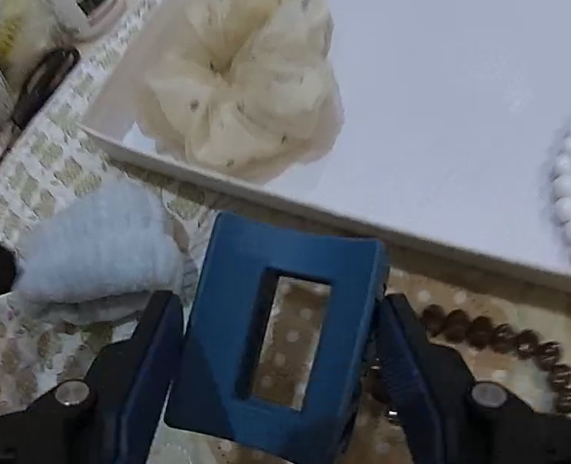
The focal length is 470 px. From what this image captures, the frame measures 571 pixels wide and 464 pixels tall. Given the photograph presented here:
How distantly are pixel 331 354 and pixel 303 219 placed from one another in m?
0.093

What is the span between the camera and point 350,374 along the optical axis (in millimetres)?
107

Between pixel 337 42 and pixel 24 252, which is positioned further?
pixel 337 42

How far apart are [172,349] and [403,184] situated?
0.122 m

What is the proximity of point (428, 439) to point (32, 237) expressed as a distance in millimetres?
194

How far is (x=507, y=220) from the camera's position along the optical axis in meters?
0.167

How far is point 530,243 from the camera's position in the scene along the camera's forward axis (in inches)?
6.31

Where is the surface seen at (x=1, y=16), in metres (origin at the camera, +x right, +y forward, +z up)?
(-0.234, 0.302, 0.171)

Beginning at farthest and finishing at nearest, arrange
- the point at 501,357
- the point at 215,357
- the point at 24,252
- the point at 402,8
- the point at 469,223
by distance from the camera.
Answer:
the point at 402,8, the point at 24,252, the point at 469,223, the point at 501,357, the point at 215,357

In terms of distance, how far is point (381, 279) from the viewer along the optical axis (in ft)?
0.386

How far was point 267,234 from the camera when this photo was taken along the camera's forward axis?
0.127 m

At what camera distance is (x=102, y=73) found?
0.291 meters

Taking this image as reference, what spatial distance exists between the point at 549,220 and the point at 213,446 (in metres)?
0.156

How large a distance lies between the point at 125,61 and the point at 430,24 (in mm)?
170

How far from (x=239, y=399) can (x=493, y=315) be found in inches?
3.85

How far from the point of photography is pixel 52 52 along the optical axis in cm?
32.7

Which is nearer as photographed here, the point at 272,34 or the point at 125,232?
the point at 125,232

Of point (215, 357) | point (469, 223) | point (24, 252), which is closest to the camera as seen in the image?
point (215, 357)

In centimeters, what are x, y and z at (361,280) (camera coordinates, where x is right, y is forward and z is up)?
(1.9, 11.3, -1.2)

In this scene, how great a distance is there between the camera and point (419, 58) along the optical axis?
0.692 feet

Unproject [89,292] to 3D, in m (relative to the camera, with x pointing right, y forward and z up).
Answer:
(-0.081, 0.183, -0.027)

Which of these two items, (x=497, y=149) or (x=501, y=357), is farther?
(x=497, y=149)

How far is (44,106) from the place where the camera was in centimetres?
30.4
